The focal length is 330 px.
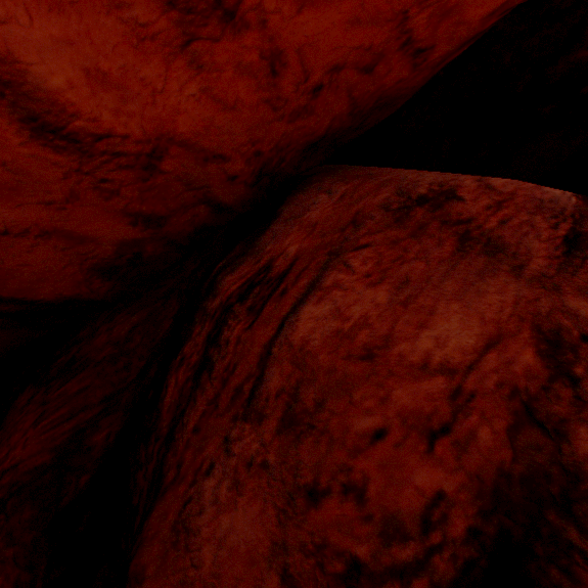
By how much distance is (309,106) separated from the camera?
9.21ft

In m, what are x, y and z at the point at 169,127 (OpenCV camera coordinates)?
(-0.90, -1.20, 2.31)

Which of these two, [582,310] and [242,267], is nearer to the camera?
[582,310]

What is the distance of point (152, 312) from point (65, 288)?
0.84m

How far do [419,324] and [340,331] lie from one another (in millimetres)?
443

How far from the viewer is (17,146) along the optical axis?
2038 millimetres

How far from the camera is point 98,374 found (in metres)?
2.97

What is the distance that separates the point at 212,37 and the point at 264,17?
36 centimetres

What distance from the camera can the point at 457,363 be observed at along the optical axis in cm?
168

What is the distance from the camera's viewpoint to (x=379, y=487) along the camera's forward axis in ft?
4.80

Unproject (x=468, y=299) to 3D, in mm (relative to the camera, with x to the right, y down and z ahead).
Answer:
(1012, 29, 1934)

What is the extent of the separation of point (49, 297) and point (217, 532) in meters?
2.71

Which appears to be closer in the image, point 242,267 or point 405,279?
point 405,279

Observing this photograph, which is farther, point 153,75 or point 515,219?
point 515,219

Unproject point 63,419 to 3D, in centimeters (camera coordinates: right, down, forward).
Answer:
(-202, 110, 282)

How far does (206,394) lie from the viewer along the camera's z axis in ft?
6.82

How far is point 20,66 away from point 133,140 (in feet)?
2.24

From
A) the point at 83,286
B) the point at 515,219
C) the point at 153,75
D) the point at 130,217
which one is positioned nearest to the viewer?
the point at 153,75

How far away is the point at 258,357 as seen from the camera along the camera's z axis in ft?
6.66

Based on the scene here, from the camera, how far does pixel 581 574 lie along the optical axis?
1.25 m

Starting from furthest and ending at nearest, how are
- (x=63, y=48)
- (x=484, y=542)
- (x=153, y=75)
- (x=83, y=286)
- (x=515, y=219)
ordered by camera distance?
(x=83, y=286) → (x=515, y=219) → (x=153, y=75) → (x=63, y=48) → (x=484, y=542)

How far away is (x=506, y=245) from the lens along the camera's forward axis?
7.19ft

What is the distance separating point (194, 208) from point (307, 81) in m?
1.46
